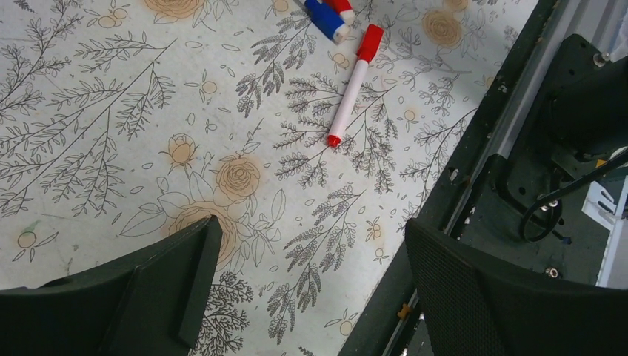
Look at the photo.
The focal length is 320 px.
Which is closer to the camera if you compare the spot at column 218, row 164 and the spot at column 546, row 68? spot at column 218, row 164
